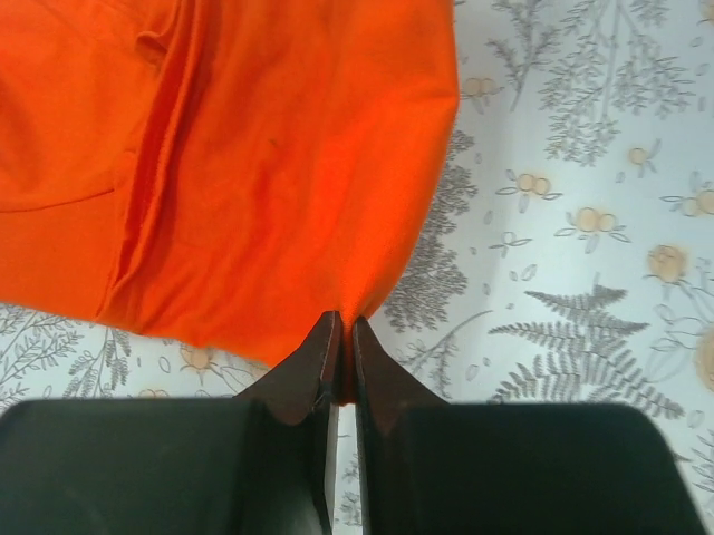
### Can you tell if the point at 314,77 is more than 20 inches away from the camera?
no

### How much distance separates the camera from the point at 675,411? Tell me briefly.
About 8.4 inches.

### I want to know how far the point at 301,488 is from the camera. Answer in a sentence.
Its depth is about 2.5 inches.

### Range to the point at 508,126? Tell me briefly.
9.3 inches or so.

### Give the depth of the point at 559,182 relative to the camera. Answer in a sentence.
Its depth is about 9.1 inches.

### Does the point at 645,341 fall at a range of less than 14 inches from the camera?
yes

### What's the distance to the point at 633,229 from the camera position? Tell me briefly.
Around 8.8 inches.

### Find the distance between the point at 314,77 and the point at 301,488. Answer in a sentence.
The distance is about 8.8 inches.

